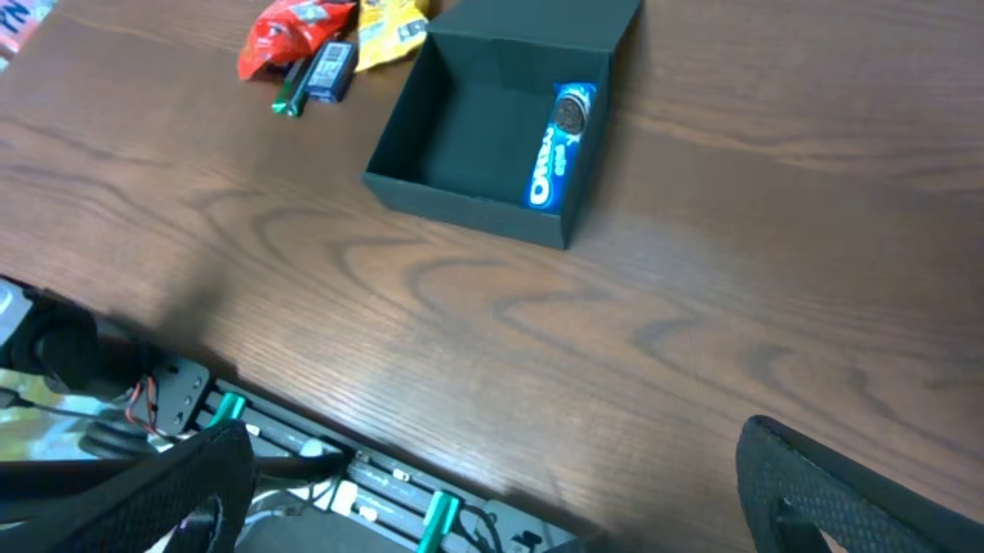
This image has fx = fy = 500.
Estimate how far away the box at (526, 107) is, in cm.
52.2
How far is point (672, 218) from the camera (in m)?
0.485
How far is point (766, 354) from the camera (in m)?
0.427
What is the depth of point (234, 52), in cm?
68.8
